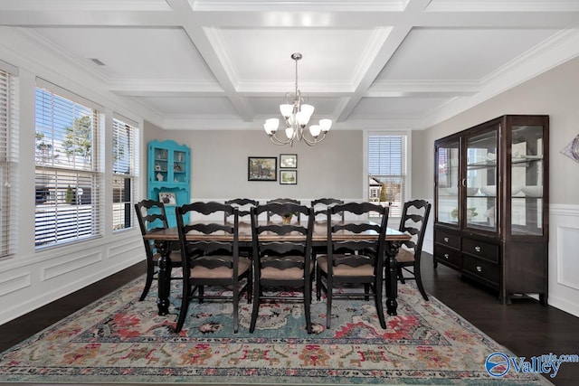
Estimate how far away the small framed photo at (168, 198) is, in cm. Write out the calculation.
Opposite edges: (158, 198), (176, 198)
Physical span: about 33.0 cm
Span in the image = 176 - 158 = 18 px
Focal length: about 270 px
Depth = focal length * physical span / span in the image = 270 * 33.0 / 18 = 495.0 cm
